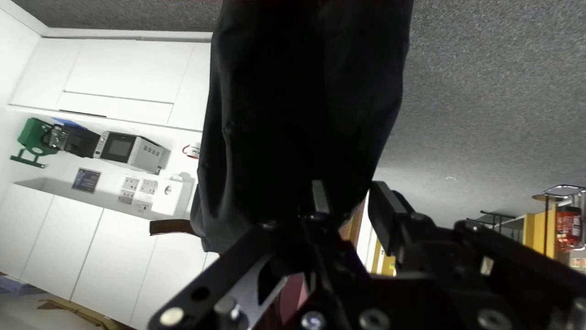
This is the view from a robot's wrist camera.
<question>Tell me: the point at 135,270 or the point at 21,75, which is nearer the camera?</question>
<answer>the point at 135,270</answer>
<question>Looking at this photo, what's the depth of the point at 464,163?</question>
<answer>13 ft</answer>
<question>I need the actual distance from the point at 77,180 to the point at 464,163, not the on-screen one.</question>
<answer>15 ft</answer>
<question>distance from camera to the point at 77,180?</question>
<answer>10 ft</answer>
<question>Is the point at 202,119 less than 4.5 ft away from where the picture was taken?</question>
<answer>no</answer>
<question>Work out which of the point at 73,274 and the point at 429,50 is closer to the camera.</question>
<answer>the point at 429,50</answer>
